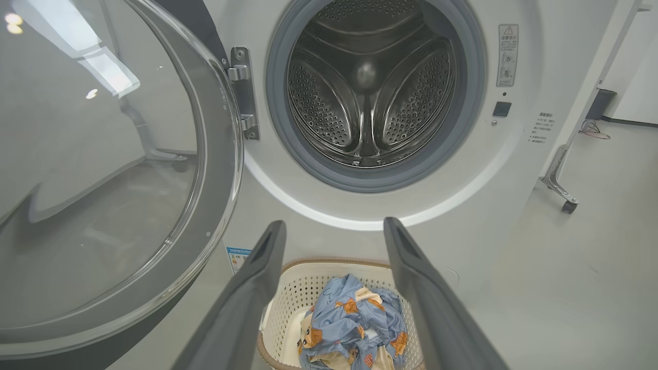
Operator: The point at (394, 123) or the point at (563, 243): which one is farther away from the camera?
(1) the point at (563, 243)
(2) the point at (394, 123)
Robot: 1
Operator: Is it the case that the point at (616, 155) lies farther from the camera than the point at (453, 58)?
(1) Yes
(2) No
Robot: 1
Operator: Is the point at (530, 159) nearer to the camera than the point at (446, 249), or the other way round?
(1) the point at (530, 159)
(2) the point at (446, 249)
Robot: 1
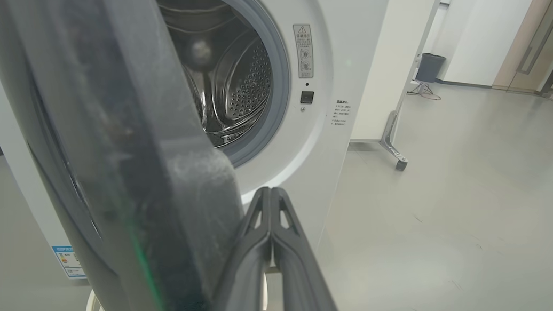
Operator: The point at (363, 261) or the point at (441, 98): which one is farther away from the camera?
(1) the point at (363, 261)
(2) the point at (441, 98)
Robot: 2
Operator: Is it the case that the point at (461, 7) lies farther from the camera than the point at (428, 181)?
(1) No
(2) Yes
Robot: 2
Operator: Is the point at (313, 72) nearer to the camera than the point at (433, 161), or the other way round?
(1) the point at (433, 161)
(2) the point at (313, 72)
Robot: 2
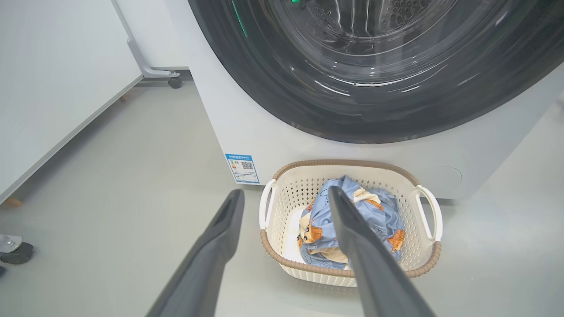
Operator: The point at (380, 288) or the point at (275, 92): which one is farther away from the camera?
(1) the point at (275, 92)
(2) the point at (380, 288)
Robot: 1
Operator: Is it the case that the point at (139, 72) lies farther from the camera than the point at (227, 123)?
(1) No
(2) Yes
Robot: 2
Operator: Is the point at (144, 211) nearer to the camera than the point at (275, 193), or the other way round?
(1) the point at (144, 211)
(2) the point at (275, 193)
Robot: 2
